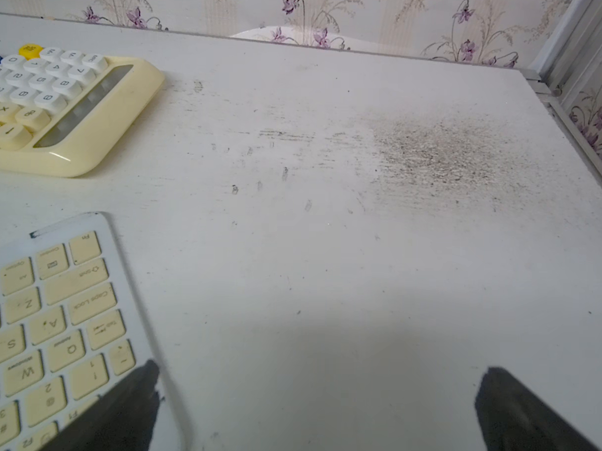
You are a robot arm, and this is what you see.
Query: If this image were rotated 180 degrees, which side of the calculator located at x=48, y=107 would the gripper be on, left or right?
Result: left
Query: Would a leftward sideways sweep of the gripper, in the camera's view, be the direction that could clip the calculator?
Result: yes
